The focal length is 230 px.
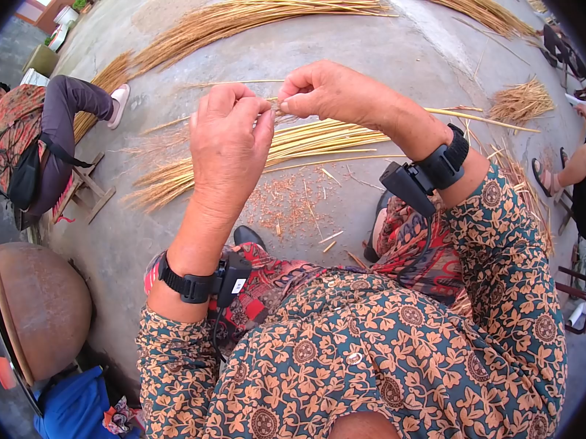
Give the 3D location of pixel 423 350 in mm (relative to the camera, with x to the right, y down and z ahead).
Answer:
(109, 106, 139)

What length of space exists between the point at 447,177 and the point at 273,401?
25.7 cm

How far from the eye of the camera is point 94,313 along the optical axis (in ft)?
2.591

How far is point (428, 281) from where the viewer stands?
29.0 cm

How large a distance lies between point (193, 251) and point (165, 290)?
0.203 ft

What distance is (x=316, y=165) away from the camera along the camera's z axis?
2.250 feet

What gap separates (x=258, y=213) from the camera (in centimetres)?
70.4

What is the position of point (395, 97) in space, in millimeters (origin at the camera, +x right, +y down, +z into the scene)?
(91, -108, 163)

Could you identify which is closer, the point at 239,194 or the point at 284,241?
the point at 239,194

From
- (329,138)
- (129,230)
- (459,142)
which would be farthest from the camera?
(129,230)

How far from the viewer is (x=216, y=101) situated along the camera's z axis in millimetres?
174

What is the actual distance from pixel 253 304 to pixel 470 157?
366mm

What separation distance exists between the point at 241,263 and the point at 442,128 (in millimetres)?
260

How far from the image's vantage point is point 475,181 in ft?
0.532

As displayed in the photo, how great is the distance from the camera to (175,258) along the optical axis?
0.205m

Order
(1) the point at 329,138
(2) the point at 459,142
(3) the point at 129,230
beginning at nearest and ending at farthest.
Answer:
1. (2) the point at 459,142
2. (1) the point at 329,138
3. (3) the point at 129,230

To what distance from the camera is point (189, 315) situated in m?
0.217

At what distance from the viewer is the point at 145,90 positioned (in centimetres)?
72.2

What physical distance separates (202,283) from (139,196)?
67.8 cm

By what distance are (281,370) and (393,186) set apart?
216 mm

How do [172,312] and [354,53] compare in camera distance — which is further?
[354,53]

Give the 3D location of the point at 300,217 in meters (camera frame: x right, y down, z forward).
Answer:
(0.024, -0.007, 0.693)

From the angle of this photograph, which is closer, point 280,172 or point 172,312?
point 172,312
